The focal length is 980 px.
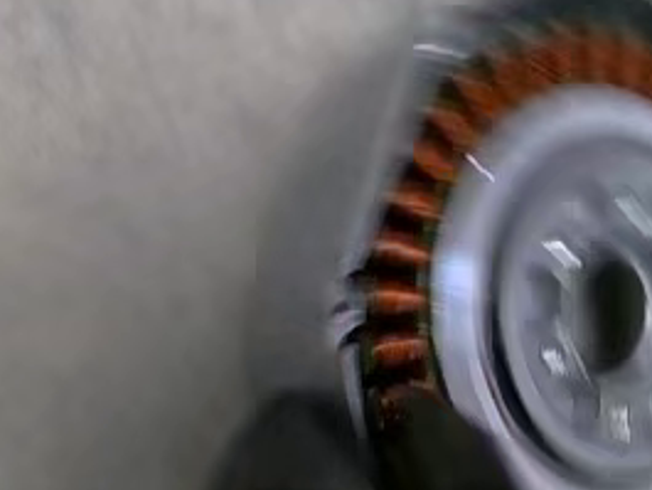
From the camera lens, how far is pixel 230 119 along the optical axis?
0.11 m

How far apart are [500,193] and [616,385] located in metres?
0.03

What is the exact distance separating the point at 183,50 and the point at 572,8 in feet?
0.16

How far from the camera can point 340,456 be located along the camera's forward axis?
0.10 m

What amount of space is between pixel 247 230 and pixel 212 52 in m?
0.02

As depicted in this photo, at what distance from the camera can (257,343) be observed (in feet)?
0.34

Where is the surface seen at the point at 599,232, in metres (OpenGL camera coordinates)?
(0.031, 0.001, -0.115)

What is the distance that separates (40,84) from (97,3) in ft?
0.04

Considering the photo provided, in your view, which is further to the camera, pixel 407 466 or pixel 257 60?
pixel 257 60

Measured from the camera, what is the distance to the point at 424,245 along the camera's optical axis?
0.10 m

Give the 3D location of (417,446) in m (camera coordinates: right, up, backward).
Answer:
(0.008, -0.017, -0.082)

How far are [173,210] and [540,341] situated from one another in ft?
0.14

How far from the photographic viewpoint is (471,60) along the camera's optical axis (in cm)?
11.1

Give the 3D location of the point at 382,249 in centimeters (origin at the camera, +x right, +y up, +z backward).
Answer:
(0.6, -0.1, -10.0)

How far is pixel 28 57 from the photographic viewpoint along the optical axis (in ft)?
0.33

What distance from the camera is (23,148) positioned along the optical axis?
98 mm

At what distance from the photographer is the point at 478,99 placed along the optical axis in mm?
110

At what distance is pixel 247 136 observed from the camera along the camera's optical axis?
0.371ft

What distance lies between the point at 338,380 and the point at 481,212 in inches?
0.96
